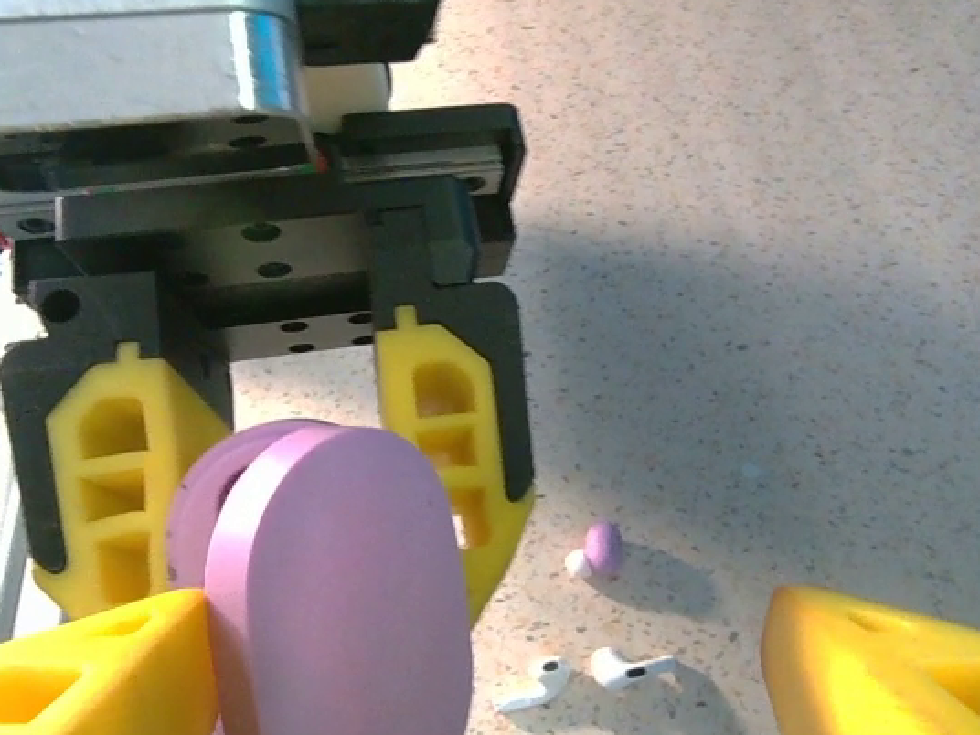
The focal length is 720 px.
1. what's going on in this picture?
a robot gripper with yellow fingers is holding a rounded purple object above a speckled surface with a few earbuds lying on it.
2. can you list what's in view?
robot gripper, yellow fingers, purple rounded object, white earbuds, small purple and white earbud, speckled surface
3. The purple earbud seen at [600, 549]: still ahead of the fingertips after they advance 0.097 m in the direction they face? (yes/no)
yes
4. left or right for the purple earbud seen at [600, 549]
right
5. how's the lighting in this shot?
it's bright, with strong light and some soft shadows on the surface.
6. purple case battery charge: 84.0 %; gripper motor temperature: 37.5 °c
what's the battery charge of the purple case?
the purple case's battery charge is 84.0 %.
